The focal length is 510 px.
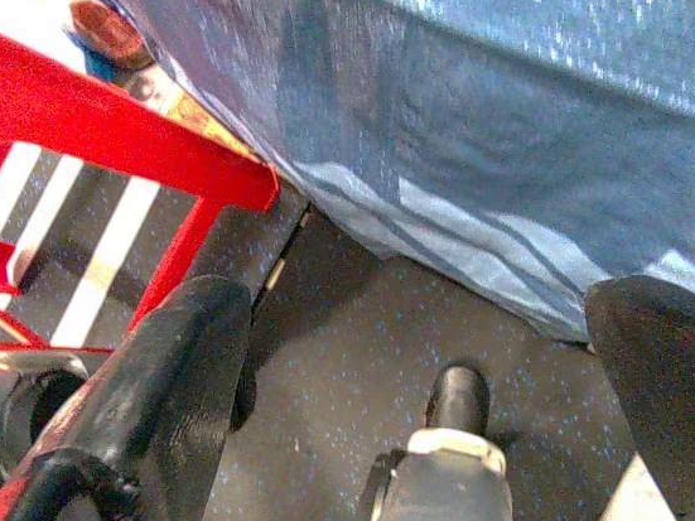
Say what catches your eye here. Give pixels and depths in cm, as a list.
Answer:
- dark speckled floor (362, 337): 64.8 cm

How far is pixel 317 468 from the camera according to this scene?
65.6cm

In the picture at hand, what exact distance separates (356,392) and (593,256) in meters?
0.449

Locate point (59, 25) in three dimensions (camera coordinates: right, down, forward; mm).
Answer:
(-440, -359, 777)

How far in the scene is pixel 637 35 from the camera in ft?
0.419

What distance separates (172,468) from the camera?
0.212 ft

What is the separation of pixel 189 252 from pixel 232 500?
0.337 metres

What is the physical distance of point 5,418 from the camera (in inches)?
13.15

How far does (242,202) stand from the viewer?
24.70 inches

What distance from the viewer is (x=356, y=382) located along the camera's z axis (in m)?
0.648

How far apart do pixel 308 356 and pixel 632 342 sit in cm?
59.5

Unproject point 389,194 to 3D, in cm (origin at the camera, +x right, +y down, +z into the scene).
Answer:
(2.5, -3.9, 30.3)

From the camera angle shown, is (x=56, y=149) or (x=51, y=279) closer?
(x=56, y=149)

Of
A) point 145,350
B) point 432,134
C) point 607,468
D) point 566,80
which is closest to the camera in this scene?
point 145,350

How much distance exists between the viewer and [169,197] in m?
0.712

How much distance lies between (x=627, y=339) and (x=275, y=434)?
2.083 ft

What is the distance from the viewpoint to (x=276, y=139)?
1.068 ft

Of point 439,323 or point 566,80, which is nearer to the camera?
point 566,80
